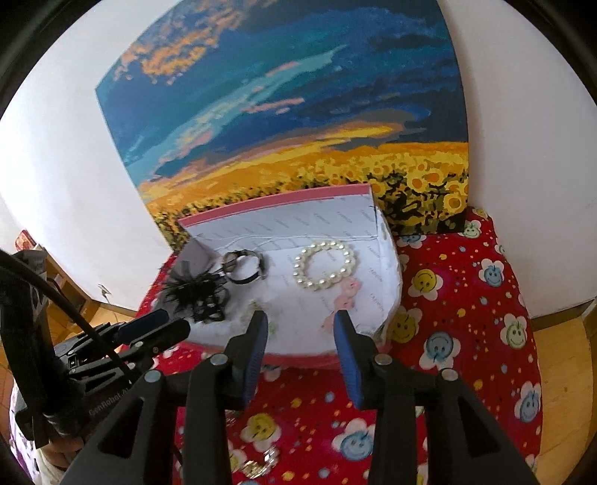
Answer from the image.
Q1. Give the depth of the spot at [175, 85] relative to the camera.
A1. 19.0 centimetres

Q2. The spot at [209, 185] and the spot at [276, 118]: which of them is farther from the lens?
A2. the spot at [209, 185]

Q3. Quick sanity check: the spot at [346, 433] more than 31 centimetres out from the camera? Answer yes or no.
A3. no

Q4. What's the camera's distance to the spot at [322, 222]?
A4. 26.9 centimetres

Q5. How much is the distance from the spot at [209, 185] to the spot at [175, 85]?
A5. 15.1 centimetres

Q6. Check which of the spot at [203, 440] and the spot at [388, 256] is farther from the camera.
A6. the spot at [388, 256]

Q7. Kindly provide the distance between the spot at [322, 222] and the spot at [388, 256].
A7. 9.0 centimetres

